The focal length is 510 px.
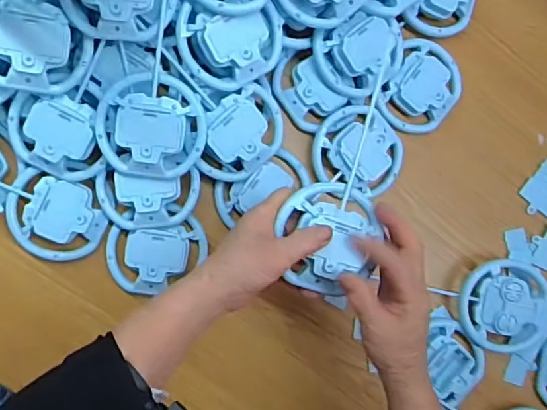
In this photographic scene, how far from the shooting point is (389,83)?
1.902 ft

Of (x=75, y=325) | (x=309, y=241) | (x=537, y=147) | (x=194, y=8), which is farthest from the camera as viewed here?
(x=537, y=147)

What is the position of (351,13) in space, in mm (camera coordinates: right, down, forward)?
(78, -192, 517)

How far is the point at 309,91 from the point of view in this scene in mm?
559

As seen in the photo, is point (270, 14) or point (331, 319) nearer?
point (270, 14)

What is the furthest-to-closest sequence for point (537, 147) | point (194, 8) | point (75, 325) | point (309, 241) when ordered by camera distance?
point (537, 147)
point (75, 325)
point (194, 8)
point (309, 241)

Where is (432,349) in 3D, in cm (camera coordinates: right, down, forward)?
(18.2, 16.6, 59.1)

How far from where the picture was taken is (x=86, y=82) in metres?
0.503

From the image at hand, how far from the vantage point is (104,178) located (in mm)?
535

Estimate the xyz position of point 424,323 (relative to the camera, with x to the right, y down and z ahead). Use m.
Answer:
(0.130, 0.102, 0.445)

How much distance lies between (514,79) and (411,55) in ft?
0.523

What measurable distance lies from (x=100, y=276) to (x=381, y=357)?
30.6 centimetres

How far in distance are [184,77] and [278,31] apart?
10.5 centimetres

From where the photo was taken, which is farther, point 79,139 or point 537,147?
point 537,147

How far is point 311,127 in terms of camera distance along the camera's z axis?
574 mm

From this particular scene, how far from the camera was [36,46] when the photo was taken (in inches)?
18.12

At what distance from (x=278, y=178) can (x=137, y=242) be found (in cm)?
16.4

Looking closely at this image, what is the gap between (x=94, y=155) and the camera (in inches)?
20.79

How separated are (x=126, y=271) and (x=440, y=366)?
0.369 m

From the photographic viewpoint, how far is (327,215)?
0.453 metres

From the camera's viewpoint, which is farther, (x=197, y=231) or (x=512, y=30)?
(x=512, y=30)

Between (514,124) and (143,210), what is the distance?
0.464 meters

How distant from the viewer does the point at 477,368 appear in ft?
2.006
